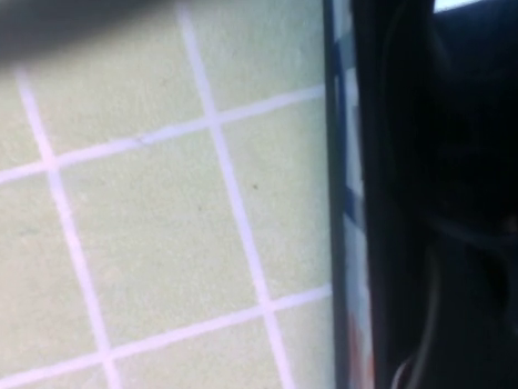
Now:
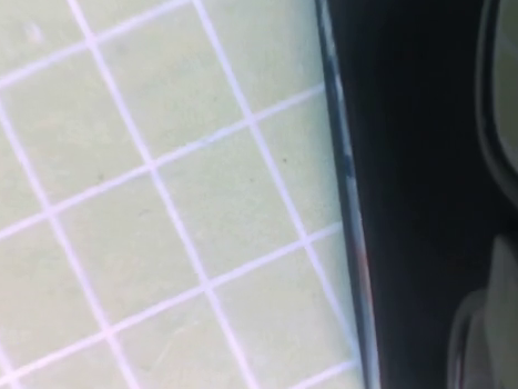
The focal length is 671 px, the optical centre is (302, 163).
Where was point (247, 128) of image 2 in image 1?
[207, 131]
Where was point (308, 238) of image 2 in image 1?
[272, 305]
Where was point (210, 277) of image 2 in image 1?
[113, 343]
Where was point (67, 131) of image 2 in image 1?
out of view
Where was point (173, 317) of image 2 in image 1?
out of view
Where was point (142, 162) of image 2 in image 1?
[37, 158]
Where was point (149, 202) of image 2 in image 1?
[38, 219]
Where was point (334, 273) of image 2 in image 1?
[299, 363]
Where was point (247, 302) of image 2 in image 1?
[164, 388]
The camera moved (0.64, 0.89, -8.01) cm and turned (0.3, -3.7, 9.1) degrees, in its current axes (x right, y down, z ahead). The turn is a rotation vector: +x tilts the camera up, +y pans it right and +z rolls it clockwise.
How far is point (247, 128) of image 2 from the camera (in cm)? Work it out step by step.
Same point in image 1: (207, 131)
Lens distortion: small
Without the rotation = (207, 131) rotated by (-0.3, 3.7, -9.1) degrees = (247, 147)
Disparity in y = 147 − 128 = 19 px
Pixels from centre = 147 − 163 = -16 px
Depth = (focal length × move down − pixels from centre × move ahead) / disparity = (671 × 0.89 − (-16) × (-8.01)) / 19 = (597.19 − 128.16) / 19 = 469.03 / 19 = 24.7 cm
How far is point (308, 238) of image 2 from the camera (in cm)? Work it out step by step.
Same point in image 1: (272, 305)
Lens distortion: small
Without the rotation = (272, 305) rotated by (-0.3, 3.7, -9.1) degrees = (338, 308)
Disparity in y = 308 − 238 = 70 px
Pixels from centre = 308 − 163 = 145 px
Depth = (focal length × move down − pixels from centre × move ahead) / disparity = (671 × 0.89 − 145 × (-8.01)) / 70 = (597.19 − (-1161.45)) / 70 = 1758.64 / 70 = 25.1 cm
